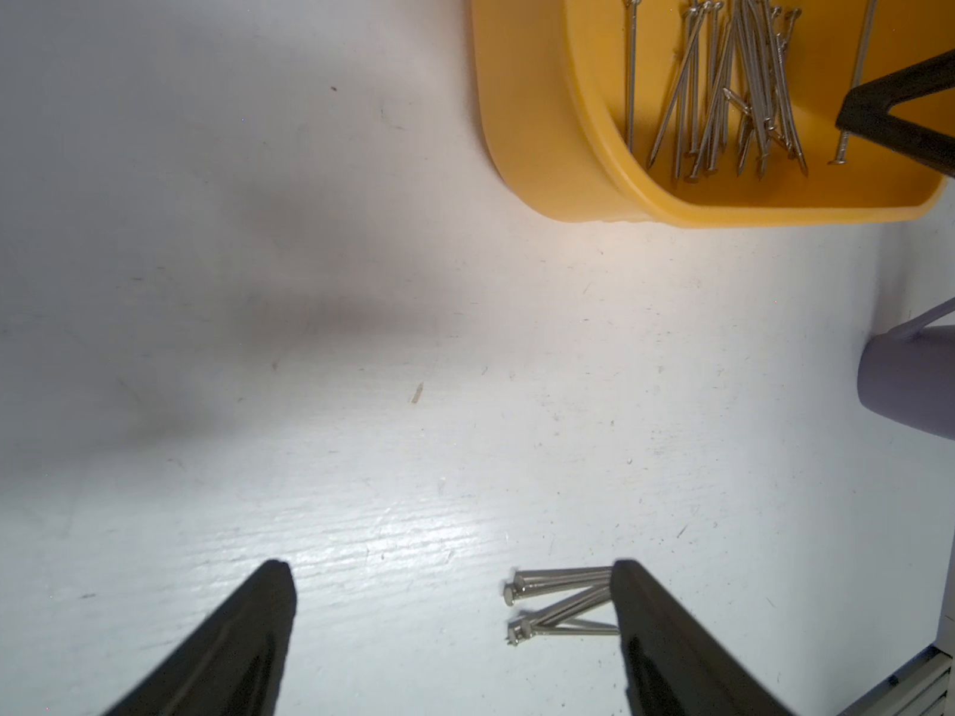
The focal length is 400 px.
(1) How far do the fingertips need to slide left or right to match up with the shallow yellow plastic tub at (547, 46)? [m]
Solution: right by 0.023
(2) Along the approach vector, what's the offset from the TCP to the thin grey steel nail at (869, 23)? [m] Number only.
Solution: 0.181
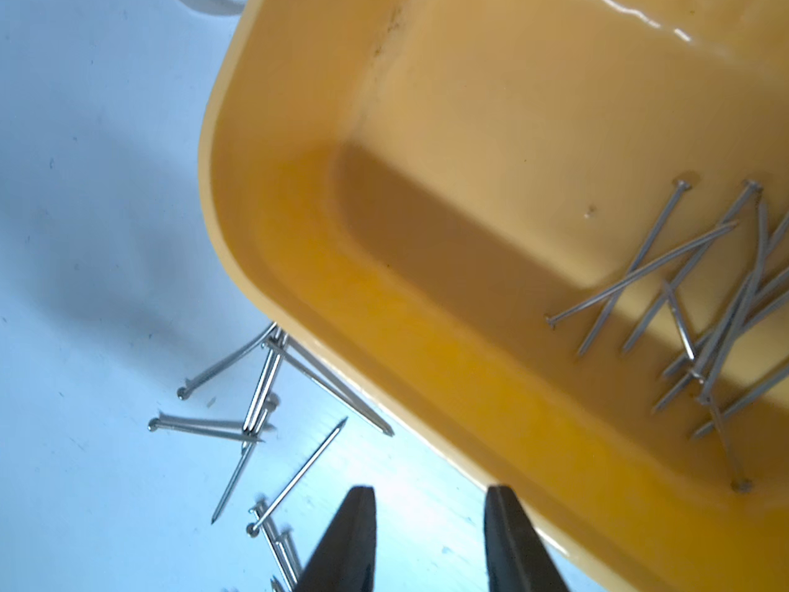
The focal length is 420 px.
(3) How far do the fingertips need to slide left or right to match up with the shallow yellow storage box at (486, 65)? [m]
Solution: right by 0.023
(4) Along the approach vector, what's the offset from the TCP to the shallow yellow storage box? [m] Number only.
Solution: 0.128
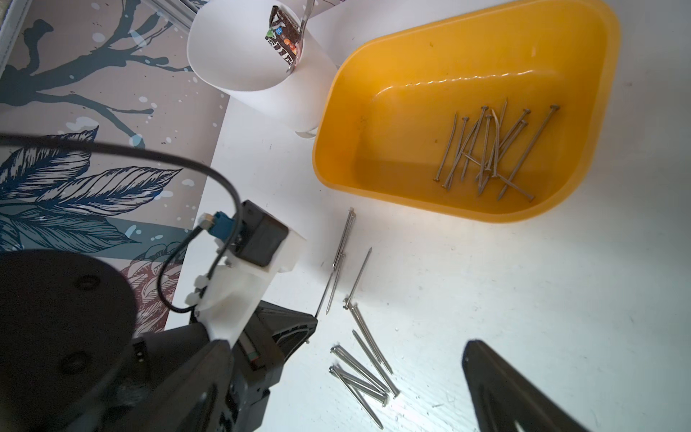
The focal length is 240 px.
(5) How far do the fingertips need to slide left or right to match up with the white plastic cup? [m]
Solution: left by 0.151
(6) Along the approach vector, what's the offset from the TCP to the white plastic cup? [m] Number only.
Solution: 0.308
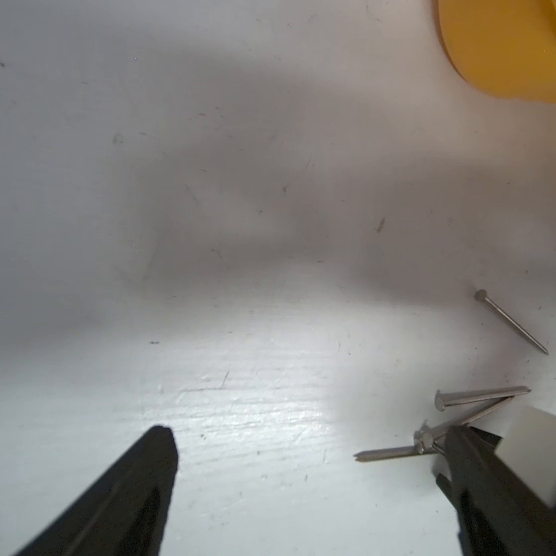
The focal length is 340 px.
(7) How far do the fingertips need to slide left or right to match up with the nail at (483, 293)? [m]
Solution: right by 0.097
(8) Along the approach vector, what's the offset from the TCP to the nail at (483, 293)? [m] Number only.
Solution: 0.099
